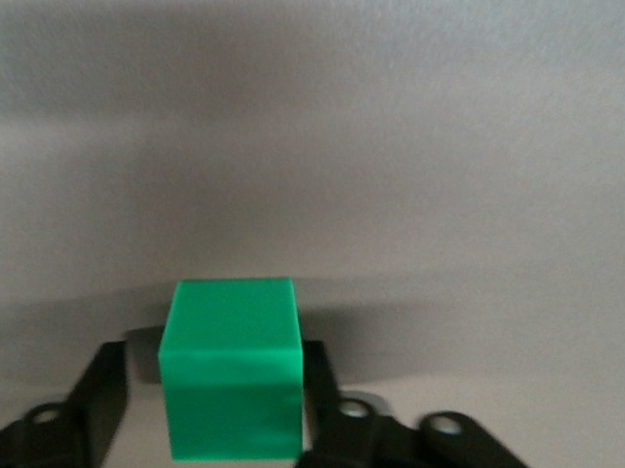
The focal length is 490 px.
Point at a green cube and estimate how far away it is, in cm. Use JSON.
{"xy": [232, 360], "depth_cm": 11.6}
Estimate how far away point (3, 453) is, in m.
0.11
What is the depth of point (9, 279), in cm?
14.7
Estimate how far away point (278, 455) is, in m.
0.12
